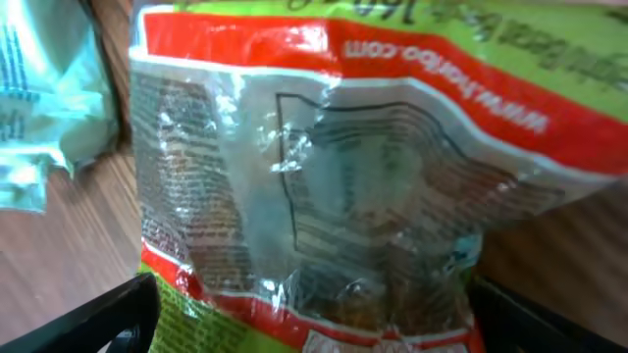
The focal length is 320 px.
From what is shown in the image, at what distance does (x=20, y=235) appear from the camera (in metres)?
0.187

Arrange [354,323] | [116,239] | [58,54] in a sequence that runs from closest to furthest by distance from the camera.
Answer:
[354,323] < [58,54] < [116,239]

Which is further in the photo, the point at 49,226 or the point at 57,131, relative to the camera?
the point at 49,226

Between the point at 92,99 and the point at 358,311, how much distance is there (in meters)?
0.133

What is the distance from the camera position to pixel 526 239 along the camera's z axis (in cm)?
9.1

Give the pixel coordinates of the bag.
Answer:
[324, 196]

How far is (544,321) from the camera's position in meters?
0.065

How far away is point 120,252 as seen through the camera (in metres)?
0.156

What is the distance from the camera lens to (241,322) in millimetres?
83

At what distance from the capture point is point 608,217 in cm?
8.4

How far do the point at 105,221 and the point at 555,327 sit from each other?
0.590 ft

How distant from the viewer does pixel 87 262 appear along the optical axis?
0.167 m

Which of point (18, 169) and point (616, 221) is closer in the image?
point (616, 221)

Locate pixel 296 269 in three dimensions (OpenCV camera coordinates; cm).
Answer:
(-0.4, 2.3, 7.9)

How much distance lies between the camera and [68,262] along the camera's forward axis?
6.80 inches

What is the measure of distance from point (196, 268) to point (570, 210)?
0.103 metres

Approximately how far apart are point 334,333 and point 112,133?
128 millimetres

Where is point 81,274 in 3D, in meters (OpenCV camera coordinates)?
(-0.123, 0.053, 0.169)
